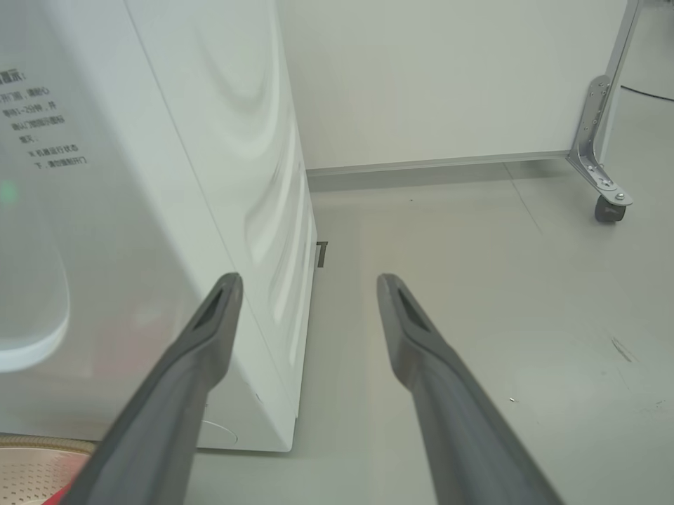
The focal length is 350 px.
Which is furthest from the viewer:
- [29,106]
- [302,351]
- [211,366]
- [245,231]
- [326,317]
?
[326,317]

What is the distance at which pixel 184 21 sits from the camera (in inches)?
8.68

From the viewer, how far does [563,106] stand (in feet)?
2.489

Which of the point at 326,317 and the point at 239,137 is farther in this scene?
the point at 326,317

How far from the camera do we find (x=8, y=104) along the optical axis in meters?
0.136

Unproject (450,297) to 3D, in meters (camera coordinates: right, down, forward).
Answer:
(0.194, 0.079, 0.631)

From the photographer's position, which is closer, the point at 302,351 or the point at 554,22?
the point at 302,351

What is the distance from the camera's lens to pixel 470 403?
6.8 centimetres

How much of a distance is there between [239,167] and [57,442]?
0.348 meters

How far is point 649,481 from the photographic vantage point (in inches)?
15.34

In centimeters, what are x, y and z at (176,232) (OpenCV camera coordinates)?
(-9.4, -1.2, 19.2)

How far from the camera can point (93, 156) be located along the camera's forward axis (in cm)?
15.3

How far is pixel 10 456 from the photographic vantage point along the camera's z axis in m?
0.326

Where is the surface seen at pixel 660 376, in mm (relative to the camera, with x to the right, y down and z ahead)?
(428, 166, 485)

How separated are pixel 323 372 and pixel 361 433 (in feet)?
0.364

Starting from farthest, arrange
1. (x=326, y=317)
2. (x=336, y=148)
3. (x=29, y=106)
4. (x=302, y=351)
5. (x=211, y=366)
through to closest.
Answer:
(x=336, y=148) > (x=326, y=317) > (x=302, y=351) > (x=29, y=106) > (x=211, y=366)

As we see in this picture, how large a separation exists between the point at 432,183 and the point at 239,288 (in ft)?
2.914

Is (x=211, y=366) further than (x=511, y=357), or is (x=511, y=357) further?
(x=511, y=357)

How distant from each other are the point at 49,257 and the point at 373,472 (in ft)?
1.370

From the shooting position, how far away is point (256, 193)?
13.99 inches

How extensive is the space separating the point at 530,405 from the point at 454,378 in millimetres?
490

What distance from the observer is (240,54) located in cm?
33.4

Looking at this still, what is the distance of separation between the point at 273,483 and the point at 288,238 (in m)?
0.326
